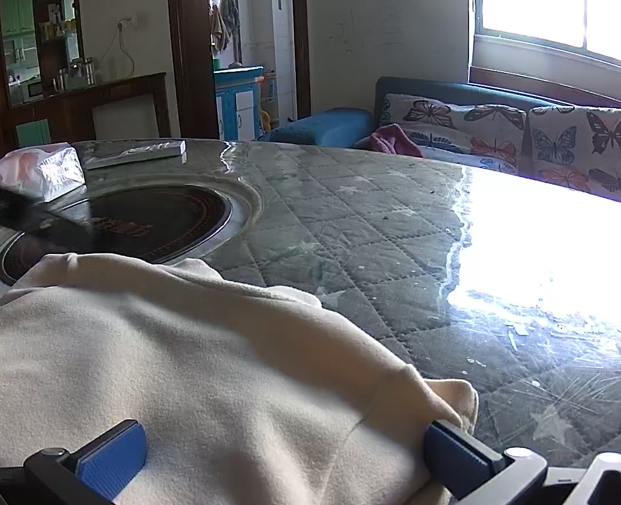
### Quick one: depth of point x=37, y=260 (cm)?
Roughly 33.8 cm

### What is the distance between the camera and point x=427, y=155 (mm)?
Roughly 1562 mm

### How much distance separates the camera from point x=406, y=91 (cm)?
Roughly 179.9 cm

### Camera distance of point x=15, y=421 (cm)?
Roughly 13.6 cm

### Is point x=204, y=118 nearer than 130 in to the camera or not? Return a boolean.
True

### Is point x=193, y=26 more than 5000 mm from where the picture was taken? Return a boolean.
False

